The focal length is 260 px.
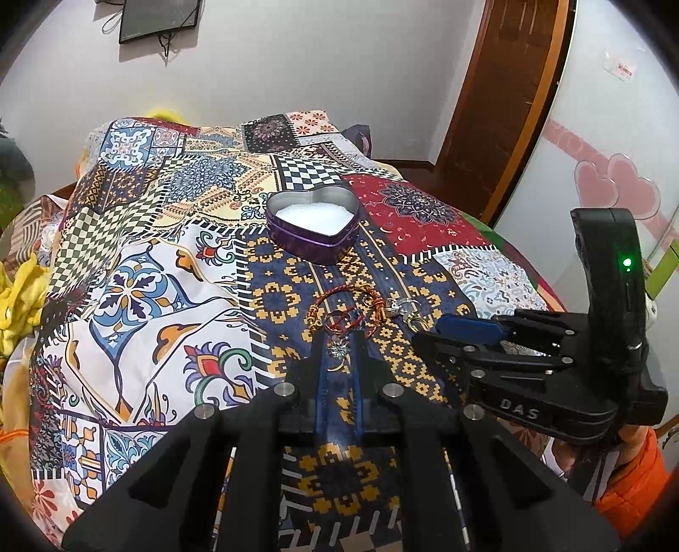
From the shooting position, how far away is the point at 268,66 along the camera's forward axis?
1.024m

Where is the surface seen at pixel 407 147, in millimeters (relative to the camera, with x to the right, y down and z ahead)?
(550, -1040, 1928)

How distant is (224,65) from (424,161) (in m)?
1.803

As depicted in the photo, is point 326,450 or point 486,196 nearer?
point 326,450

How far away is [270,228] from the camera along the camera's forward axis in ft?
0.848

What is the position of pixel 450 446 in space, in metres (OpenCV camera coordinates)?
(0.033, 0.053, 0.061)

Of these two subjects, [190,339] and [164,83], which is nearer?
[190,339]

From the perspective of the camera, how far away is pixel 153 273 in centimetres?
17.1

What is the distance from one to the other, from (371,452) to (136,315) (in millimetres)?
179

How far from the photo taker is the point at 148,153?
1.383ft

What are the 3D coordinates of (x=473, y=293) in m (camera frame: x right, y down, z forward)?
(0.127, 0.019, 0.225)

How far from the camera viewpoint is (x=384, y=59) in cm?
125.0

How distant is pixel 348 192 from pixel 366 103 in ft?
5.179

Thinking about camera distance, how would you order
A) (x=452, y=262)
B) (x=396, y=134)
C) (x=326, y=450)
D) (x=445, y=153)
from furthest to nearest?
(x=445, y=153) > (x=396, y=134) > (x=452, y=262) > (x=326, y=450)

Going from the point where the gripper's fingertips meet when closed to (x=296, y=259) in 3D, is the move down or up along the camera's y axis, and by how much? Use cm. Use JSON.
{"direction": "up", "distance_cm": 4.9}

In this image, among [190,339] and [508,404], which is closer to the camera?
[508,404]

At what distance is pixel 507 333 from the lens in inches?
6.16

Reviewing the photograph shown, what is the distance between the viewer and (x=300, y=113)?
716 mm

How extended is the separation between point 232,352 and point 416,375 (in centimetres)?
12.2

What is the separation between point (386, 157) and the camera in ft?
6.274

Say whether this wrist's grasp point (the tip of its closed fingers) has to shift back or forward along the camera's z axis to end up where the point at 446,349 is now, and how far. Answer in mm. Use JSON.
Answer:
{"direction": "forward", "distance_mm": 22}

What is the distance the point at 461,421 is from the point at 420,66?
208.1cm

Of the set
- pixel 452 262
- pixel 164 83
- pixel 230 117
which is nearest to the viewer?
pixel 452 262

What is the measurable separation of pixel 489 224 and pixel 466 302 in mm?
1164

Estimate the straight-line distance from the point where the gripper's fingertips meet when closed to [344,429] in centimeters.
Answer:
5.2

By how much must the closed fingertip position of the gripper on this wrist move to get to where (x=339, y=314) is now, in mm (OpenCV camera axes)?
(-1, -2, 78)

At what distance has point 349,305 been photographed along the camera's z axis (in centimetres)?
21.5
